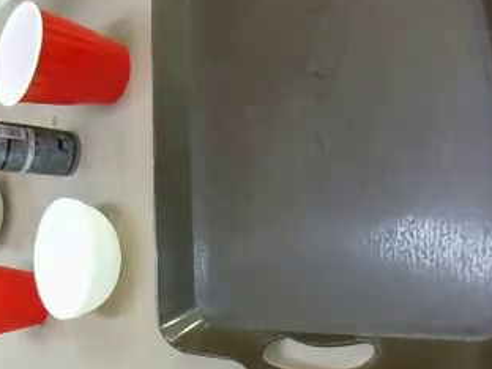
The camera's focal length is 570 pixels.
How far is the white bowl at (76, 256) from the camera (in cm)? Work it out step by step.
Real size ≈ 10.5 cm
Edge pixels: (77, 201), (77, 317)
Size in pixels = 317 - 201 = 116 px
Distance from the camera = focal length × real size / size in pixels = 570 × 10.5 / 116 = 51.6 cm
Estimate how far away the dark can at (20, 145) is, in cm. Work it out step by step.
Real size ≈ 4.7 cm
Edge pixels: (19, 171), (22, 125)
Size in pixels = √((22 - 19)² + (171 - 125)²) = 46 px
Distance from the camera = focal length × real size / size in pixels = 570 × 4.7 / 46 = 58.2 cm
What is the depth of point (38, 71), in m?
0.457
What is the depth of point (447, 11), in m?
0.287
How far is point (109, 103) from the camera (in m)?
0.543
